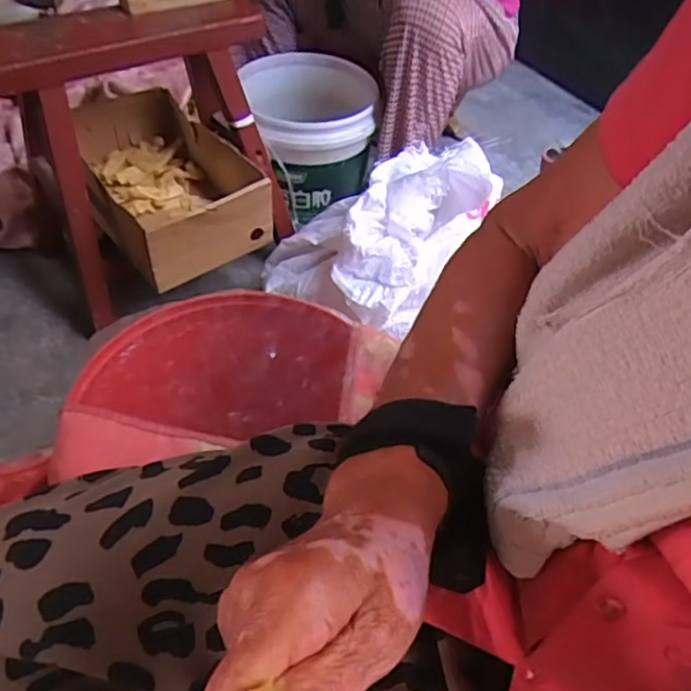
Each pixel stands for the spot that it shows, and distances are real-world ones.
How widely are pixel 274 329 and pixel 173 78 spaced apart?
32.04 inches

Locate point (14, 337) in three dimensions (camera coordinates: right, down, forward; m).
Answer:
(-0.536, -0.012, 1.034)

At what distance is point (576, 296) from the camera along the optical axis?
1.024 feet

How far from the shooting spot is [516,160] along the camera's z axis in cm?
146.6

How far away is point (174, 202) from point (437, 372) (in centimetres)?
83.7

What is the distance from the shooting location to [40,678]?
309 mm

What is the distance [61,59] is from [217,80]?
0.310m

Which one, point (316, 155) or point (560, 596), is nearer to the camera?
point (560, 596)

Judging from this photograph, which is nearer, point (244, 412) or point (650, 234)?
point (650, 234)

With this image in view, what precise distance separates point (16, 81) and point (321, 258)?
0.439 metres

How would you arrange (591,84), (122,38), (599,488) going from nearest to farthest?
(599,488) < (122,38) < (591,84)

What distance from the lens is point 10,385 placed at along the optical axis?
97.9 centimetres

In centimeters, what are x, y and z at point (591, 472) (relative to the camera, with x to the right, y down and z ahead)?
(10.4, 5.4, 25.9)

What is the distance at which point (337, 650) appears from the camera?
0.657 ft

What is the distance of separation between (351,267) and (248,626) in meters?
0.666

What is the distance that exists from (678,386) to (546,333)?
0.078 m

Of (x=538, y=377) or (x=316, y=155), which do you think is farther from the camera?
(x=316, y=155)

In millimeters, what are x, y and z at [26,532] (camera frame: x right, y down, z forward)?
(-164, 97, 323)

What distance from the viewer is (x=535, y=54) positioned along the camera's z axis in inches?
61.75

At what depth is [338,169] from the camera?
43.50 inches

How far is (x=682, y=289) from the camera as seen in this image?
10.27 inches

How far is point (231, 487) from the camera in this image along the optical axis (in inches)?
13.80

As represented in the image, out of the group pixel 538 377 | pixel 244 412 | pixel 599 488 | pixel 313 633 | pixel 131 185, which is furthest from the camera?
pixel 131 185
